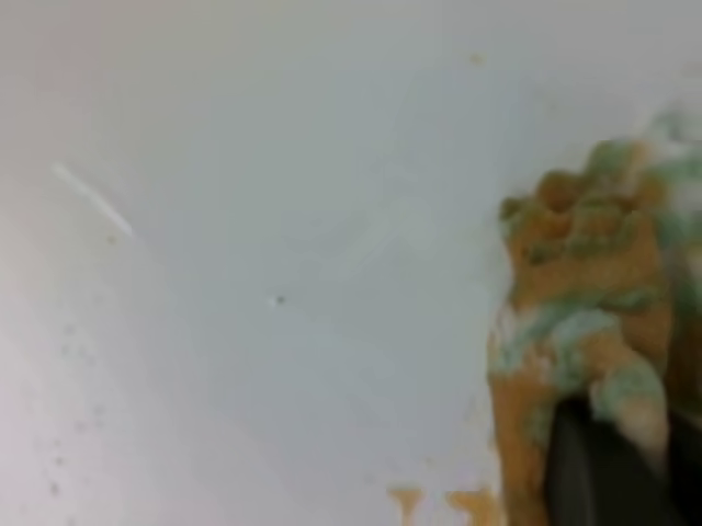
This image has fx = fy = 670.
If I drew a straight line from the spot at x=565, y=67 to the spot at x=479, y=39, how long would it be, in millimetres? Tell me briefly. Close to 19 mm.
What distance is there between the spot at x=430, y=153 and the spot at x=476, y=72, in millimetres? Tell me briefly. Around 19 mm.
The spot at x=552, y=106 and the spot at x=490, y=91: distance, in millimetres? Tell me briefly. Around 13 mm, point to point.
